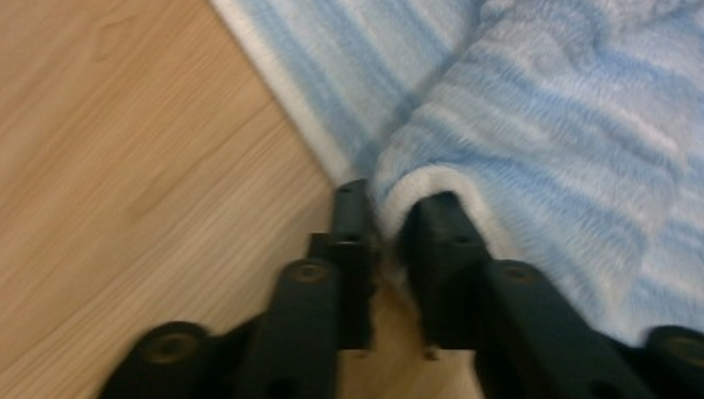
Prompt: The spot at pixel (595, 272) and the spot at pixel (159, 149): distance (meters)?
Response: Straight line: 0.140 meters.

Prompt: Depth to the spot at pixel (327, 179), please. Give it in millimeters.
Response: About 126 millimeters.

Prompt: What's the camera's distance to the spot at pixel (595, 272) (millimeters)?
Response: 94 millimeters.

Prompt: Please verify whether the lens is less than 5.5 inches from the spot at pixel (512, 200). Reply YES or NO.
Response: YES

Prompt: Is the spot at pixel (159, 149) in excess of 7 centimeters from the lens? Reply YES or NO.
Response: YES

